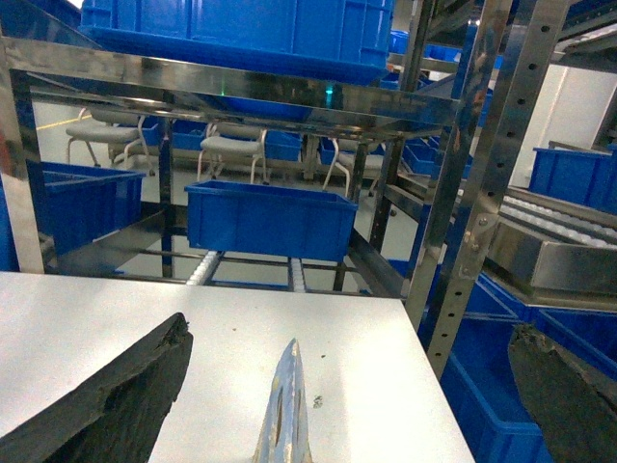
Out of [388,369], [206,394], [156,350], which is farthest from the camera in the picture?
[388,369]

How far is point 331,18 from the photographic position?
20.34 inches

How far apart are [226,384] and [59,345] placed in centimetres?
22.5

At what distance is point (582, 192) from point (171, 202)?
4.249ft

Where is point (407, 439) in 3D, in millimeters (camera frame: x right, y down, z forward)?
(98, 219, 422)

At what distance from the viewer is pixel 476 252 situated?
0.683 meters

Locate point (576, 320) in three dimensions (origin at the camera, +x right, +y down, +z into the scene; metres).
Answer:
(0.865, 0.272, 1.286)

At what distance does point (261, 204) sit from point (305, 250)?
174 mm

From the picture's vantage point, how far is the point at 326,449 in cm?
39.8

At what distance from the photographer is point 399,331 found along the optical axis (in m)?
0.605

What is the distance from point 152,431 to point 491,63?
0.612 m

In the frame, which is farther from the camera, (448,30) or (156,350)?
(448,30)

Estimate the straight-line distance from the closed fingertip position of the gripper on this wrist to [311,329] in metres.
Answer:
0.496

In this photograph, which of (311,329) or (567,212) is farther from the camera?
(567,212)

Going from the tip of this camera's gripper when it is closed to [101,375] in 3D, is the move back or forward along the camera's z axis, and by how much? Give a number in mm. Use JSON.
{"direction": "back", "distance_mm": 26}

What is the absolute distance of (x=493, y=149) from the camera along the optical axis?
61.5 centimetres

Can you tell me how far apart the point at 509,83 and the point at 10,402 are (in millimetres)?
756

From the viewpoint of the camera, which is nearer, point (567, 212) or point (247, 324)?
point (247, 324)

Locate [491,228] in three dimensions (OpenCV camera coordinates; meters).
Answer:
(0.298, -0.019, 0.663)

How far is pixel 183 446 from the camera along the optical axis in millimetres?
383

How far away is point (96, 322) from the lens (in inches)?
21.08

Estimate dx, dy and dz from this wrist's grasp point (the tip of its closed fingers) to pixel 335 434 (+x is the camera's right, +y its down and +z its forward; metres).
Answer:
(0.010, 0.188, 0.314)

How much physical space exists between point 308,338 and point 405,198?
0.606 meters

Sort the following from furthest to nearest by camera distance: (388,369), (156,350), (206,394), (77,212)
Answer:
1. (77,212)
2. (388,369)
3. (206,394)
4. (156,350)

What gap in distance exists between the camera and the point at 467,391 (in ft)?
2.781

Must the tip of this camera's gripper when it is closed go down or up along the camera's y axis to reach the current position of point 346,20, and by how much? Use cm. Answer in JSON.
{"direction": "up", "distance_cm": 31.8}

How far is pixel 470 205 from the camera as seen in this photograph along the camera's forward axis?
656 mm
